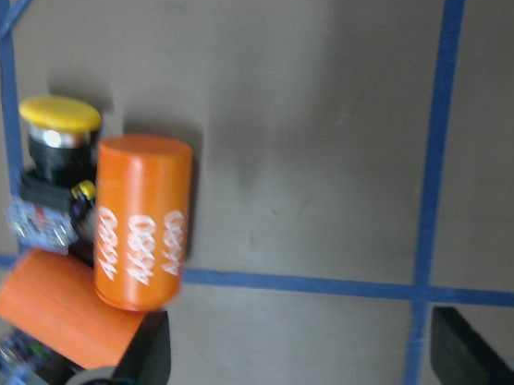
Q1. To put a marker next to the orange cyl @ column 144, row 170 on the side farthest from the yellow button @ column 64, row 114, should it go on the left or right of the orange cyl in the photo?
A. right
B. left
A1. A

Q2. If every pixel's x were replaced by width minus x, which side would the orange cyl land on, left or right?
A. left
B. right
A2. B

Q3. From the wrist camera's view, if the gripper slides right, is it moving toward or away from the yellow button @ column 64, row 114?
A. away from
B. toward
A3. A

